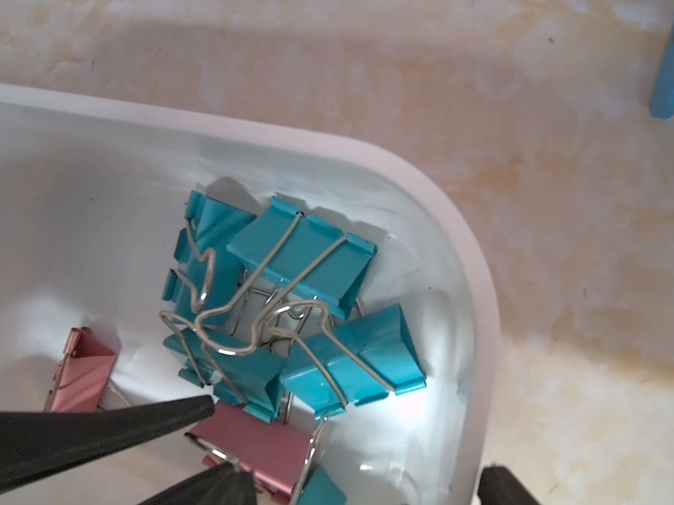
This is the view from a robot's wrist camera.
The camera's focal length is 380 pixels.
Toward the pink clip at pixel (x=81, y=376) in the image: is the teal binder clip at pixel (x=200, y=285) moved up or down?

Down

quick one: in the image, would the pink clip at pixel (x=81, y=376) go down or up to get to the small teal clip at pixel (x=308, y=239)?

Up

Keeping the teal binder clip at pixel (x=200, y=285) where it is, which way must the small teal clip at pixel (x=308, y=239) be moved to reach it, right or left?

Left

If the gripper fingers can only open to 1.6cm, is the small teal clip at pixel (x=308, y=239) too wide to fit between them? Write 1 for yes and 0 for no.

1

Horizontally, relative to the teal binder clip at pixel (x=200, y=285), is the pink clip at pixel (x=81, y=376) left or right in the picture?

Left

